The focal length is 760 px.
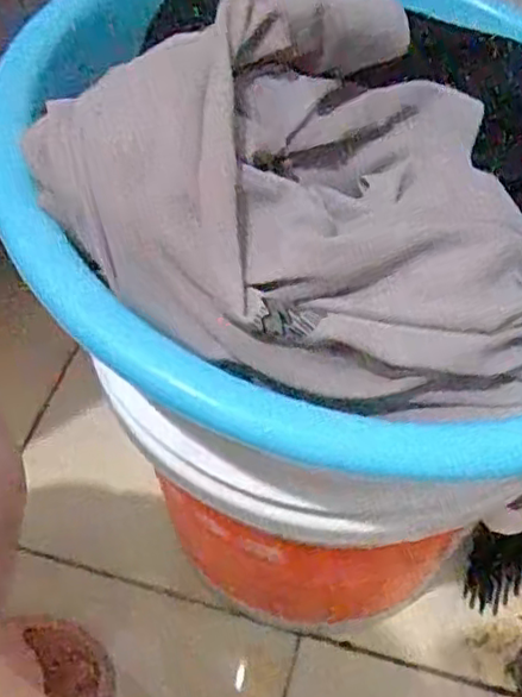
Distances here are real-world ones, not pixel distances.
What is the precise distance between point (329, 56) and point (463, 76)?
0.085 metres

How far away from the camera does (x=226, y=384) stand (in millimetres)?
270

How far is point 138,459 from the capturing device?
0.715 m

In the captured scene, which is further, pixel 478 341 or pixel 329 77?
pixel 329 77

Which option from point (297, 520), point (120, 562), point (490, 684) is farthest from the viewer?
point (120, 562)

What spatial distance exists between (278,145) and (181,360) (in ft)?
0.304

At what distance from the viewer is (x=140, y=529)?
69.5 cm

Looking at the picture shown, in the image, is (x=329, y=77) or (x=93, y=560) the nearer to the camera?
(x=329, y=77)

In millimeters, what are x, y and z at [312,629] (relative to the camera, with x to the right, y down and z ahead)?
(44, 239, 646)

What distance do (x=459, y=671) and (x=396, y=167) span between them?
46.9 cm

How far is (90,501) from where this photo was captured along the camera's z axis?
0.707 meters

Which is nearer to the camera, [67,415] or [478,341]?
[478,341]

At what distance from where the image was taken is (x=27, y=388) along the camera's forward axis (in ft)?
2.420

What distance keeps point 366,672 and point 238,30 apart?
53.2 centimetres

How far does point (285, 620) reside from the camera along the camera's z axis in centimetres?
65.2

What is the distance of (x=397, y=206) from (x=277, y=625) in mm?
463

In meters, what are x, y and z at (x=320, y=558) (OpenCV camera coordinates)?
(0.052, 0.183, 0.661)

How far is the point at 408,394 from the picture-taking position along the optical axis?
0.926 feet

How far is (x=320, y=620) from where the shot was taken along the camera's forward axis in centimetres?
64.7

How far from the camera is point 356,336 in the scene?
26.0 cm

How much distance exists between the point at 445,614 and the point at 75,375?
0.407m

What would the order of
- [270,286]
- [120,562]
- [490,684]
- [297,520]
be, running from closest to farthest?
[270,286], [297,520], [490,684], [120,562]

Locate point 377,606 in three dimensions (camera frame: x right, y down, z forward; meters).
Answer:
(0.099, 0.217, 0.639)
